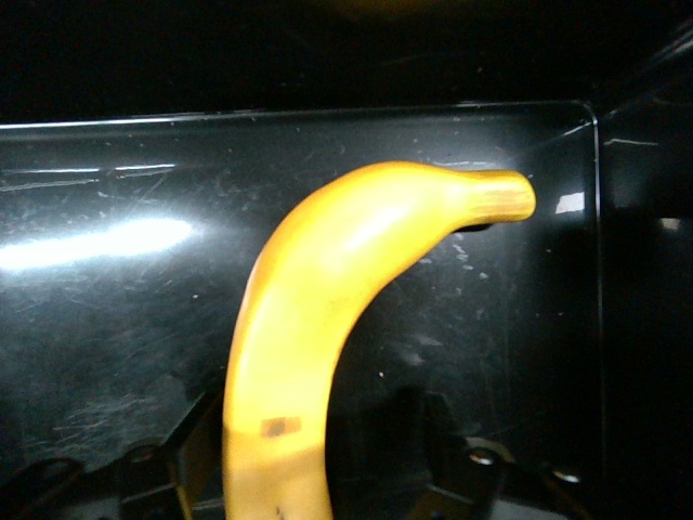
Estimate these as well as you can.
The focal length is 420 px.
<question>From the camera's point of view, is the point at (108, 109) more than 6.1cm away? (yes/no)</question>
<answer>yes</answer>
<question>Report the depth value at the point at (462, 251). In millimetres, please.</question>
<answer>around 160mm</answer>
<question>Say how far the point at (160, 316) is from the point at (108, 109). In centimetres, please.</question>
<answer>around 7.7cm</answer>
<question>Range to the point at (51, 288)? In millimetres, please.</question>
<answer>around 155mm</answer>
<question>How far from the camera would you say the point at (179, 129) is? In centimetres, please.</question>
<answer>around 15.5cm</answer>
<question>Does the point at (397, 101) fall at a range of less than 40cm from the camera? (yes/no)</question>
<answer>yes</answer>
